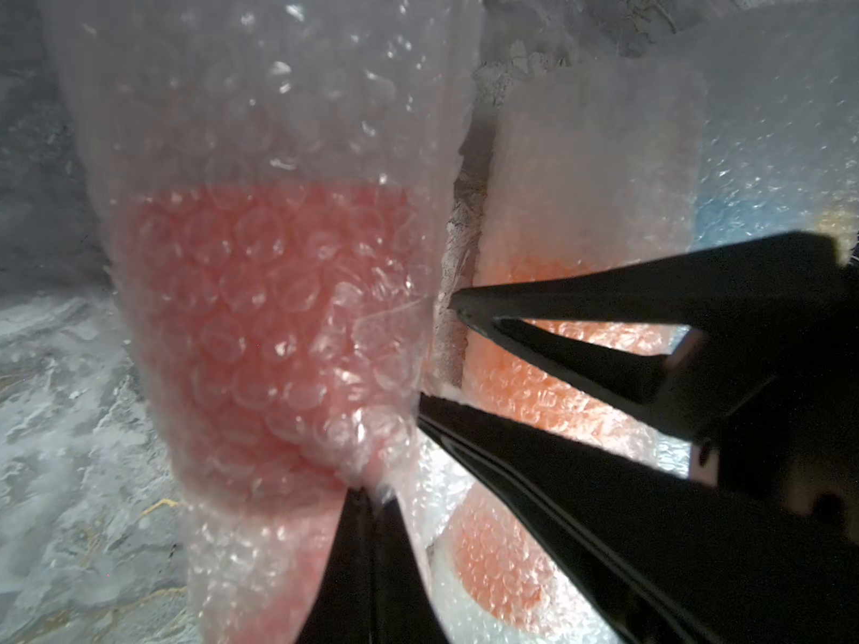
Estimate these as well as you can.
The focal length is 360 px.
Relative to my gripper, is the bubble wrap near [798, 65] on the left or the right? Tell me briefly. My answer: right.
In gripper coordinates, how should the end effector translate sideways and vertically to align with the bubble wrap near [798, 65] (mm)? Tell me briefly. Move the gripper 207 millimeters right and 107 millimeters up.
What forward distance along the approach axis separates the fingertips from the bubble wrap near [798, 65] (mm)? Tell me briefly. 145 millimeters.
